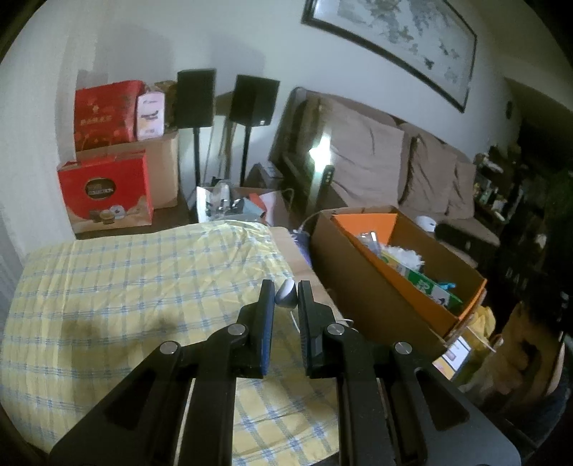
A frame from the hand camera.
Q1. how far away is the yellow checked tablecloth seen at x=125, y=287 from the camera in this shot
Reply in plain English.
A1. The yellow checked tablecloth seen at x=125, y=287 sits 0.262m from the camera.

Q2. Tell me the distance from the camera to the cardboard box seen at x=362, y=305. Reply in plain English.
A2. The distance between the lens and the cardboard box seen at x=362, y=305 is 0.339m.

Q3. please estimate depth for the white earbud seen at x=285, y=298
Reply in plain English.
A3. The distance between the camera and the white earbud seen at x=285, y=298 comes out to 0.115m.

